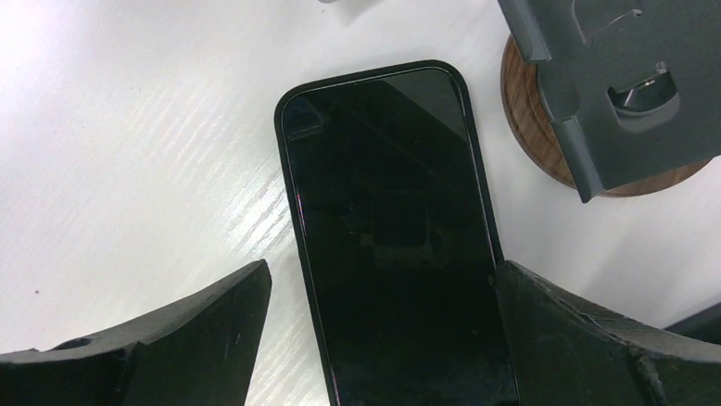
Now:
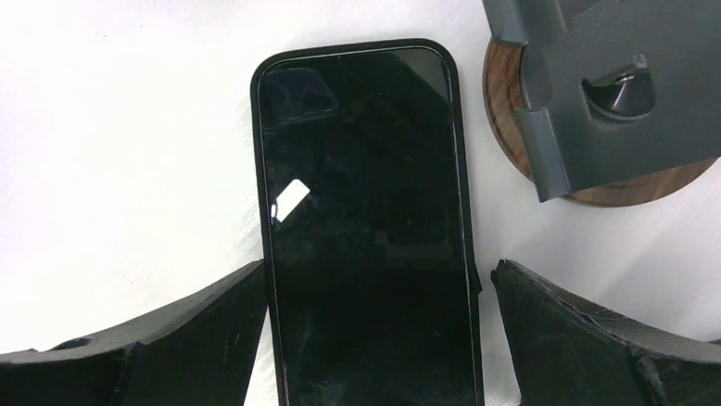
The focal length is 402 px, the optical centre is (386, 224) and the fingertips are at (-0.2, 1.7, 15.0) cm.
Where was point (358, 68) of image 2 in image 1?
[374, 93]
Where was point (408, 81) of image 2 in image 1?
[421, 101]
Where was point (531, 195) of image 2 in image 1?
[562, 194]
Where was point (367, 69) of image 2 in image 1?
[383, 93]
